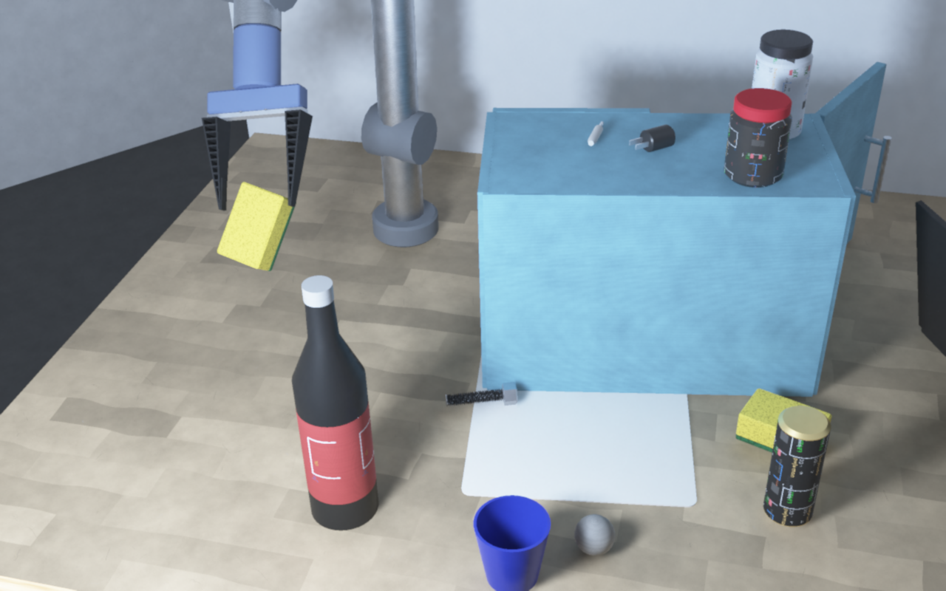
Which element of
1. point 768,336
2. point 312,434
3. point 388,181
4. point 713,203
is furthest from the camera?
point 388,181

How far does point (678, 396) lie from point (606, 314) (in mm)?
154

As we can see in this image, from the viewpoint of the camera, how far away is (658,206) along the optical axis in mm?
1243

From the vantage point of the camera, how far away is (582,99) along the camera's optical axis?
6.032ft

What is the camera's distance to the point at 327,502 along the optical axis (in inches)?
47.17

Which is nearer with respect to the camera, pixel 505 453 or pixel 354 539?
pixel 354 539

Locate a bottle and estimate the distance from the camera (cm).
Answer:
[333, 418], 112.9 cm

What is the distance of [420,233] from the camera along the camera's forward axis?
1.686 m

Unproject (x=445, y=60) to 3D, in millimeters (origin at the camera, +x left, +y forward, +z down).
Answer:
(46, 1859, -393)

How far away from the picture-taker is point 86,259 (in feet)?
9.406

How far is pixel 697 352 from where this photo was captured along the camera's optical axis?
1.355 meters

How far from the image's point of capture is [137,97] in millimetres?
3319

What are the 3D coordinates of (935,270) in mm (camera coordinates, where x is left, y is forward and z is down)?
(-574, 1383, -31)

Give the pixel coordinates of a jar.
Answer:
(785, 69)

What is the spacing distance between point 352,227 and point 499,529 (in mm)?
717

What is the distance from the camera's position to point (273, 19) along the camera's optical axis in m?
1.367

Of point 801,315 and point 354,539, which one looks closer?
point 354,539

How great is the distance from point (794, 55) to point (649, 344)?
376 mm

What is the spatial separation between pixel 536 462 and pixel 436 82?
2.694ft
